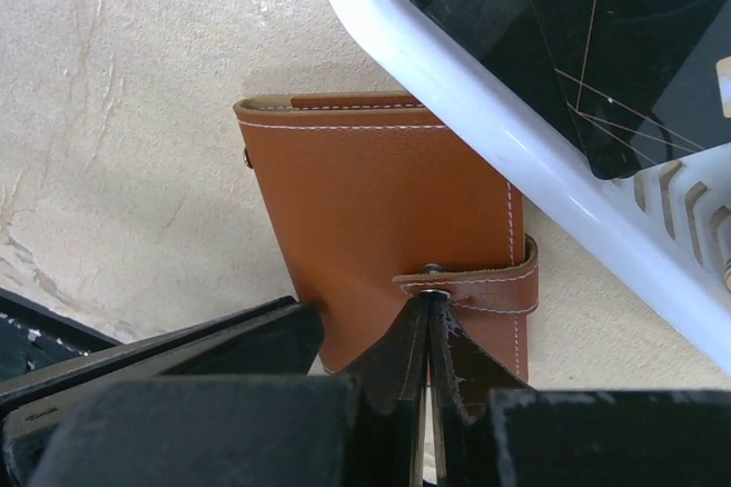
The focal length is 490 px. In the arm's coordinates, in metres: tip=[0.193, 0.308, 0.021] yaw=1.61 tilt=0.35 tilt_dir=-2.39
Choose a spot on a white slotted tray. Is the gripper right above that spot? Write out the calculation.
White slotted tray: at (660, 222)
Going straight down, the gripper lands at: (440, 279)
Error right in the picture ≈ 0.054 m
Error up in the picture ≈ 0.047 m
Picture right, in the arm's axes = (cos(yaw), sin(yaw)) = (cos(1.61), sin(1.61)) = (-0.039, 0.999)
Picture up, in the arm's axes = (-sin(yaw), cos(yaw)) = (-0.999, -0.039)
Move = error right · picture right + error up · picture up = 0.054 · (-0.039, 0.999) + 0.047 · (-0.999, -0.039) = (-0.049, 0.052) m
Goal = tip + move = (0.193, 0.308) + (-0.049, 0.052) = (0.144, 0.360) m
Length of the move = √((-0.049)² + 0.052²) = 0.071 m
Lined up (within 0.02 m)? 0.071 ≥ 0.02, so no
